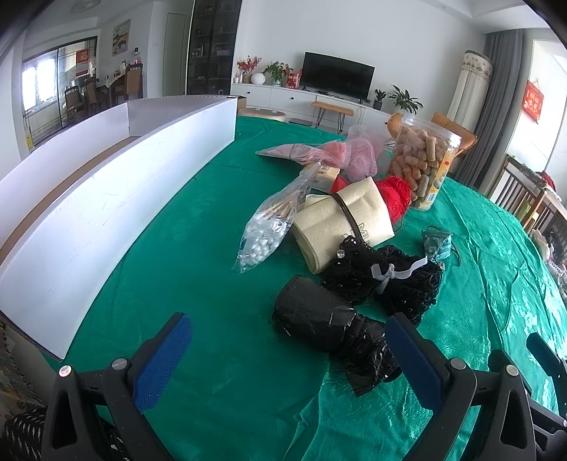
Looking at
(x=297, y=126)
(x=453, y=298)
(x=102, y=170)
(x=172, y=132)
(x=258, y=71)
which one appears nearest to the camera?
(x=102, y=170)

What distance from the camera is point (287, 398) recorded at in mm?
137

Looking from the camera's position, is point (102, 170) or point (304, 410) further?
point (102, 170)

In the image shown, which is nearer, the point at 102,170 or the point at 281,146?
the point at 102,170

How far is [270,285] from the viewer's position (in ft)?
0.701

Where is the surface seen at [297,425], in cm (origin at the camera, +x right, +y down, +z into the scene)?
(1.0, 14.0, 12.1)

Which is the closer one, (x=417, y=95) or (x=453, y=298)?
(x=453, y=298)

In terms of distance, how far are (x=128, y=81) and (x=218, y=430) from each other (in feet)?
15.116

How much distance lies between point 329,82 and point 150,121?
2657mm

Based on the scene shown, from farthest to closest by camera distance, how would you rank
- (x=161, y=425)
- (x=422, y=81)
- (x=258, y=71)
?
(x=258, y=71), (x=422, y=81), (x=161, y=425)

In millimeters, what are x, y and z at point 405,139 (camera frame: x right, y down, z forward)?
(184, -143, 293)

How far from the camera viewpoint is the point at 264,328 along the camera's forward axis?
0.590 ft

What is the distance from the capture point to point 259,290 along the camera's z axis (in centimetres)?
20.8

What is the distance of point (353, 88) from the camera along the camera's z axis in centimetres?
234.5

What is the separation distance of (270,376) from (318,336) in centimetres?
5.0

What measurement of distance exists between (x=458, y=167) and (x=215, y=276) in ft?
9.677

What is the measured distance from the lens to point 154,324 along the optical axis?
0.165 metres

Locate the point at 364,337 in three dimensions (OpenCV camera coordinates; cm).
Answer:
(5.8, 7.5, 14.2)

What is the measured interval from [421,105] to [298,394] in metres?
3.138

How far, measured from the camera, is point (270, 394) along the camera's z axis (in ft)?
0.453

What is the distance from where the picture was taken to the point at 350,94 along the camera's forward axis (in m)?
2.400

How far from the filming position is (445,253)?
248mm

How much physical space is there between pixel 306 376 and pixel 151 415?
0.422 ft
